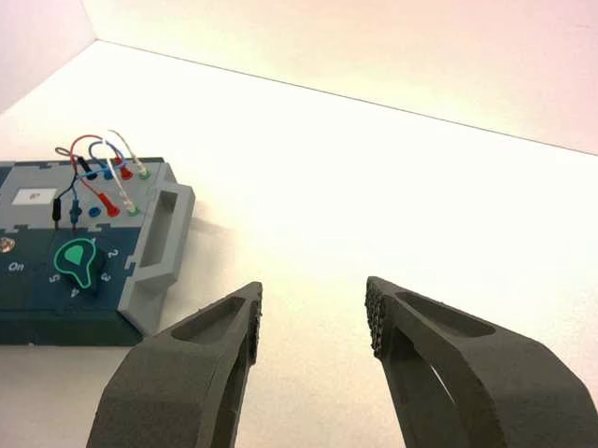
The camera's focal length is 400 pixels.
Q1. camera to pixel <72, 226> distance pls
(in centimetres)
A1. 44.1 centimetres.

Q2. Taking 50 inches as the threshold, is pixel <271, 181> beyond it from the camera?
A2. No.

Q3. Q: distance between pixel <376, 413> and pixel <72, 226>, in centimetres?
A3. 38.5 centimetres.

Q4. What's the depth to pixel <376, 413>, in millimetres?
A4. 395 millimetres.

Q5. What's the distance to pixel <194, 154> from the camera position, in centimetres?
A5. 62.4 centimetres.

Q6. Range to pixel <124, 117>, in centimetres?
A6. 69.0 centimetres.

